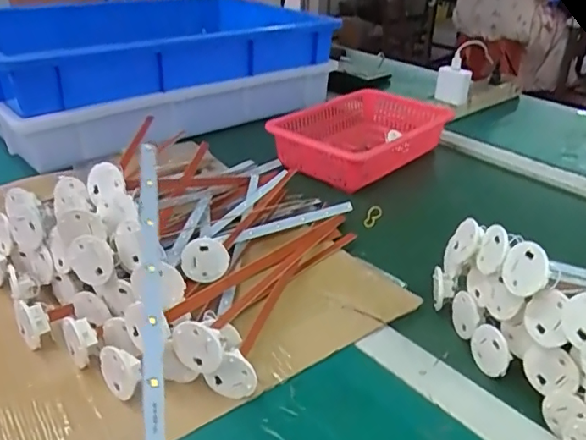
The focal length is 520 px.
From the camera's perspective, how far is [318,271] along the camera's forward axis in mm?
511

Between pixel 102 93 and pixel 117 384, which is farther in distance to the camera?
pixel 102 93

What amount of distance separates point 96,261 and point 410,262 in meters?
0.340

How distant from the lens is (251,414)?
1.202 ft

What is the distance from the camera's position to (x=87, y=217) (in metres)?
0.402

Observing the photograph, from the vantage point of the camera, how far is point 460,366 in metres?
0.424

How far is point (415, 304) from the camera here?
1.522 feet

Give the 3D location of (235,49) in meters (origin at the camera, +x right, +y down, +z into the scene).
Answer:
(-0.093, -0.278, 0.855)

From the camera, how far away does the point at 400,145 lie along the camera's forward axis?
2.355 ft

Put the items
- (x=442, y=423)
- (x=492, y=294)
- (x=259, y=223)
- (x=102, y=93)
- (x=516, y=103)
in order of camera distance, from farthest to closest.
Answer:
(x=516, y=103)
(x=102, y=93)
(x=259, y=223)
(x=492, y=294)
(x=442, y=423)

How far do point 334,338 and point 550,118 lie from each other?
769 mm

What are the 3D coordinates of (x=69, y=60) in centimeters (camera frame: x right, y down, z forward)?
(-28.0, -20.0, 65.5)

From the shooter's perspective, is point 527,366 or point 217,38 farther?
point 217,38

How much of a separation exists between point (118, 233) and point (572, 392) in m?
0.343

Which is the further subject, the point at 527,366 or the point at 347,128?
the point at 347,128

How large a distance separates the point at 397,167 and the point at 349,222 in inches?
7.12

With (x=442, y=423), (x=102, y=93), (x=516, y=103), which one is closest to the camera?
(x=442, y=423)

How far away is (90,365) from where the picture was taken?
0.406 m

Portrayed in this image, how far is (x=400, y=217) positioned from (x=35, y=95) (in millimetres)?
524

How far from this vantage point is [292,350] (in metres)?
0.413

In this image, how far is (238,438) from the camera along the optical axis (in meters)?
0.350

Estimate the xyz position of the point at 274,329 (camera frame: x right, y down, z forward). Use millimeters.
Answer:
(-15, 89, 426)

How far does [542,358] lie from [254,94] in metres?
0.630
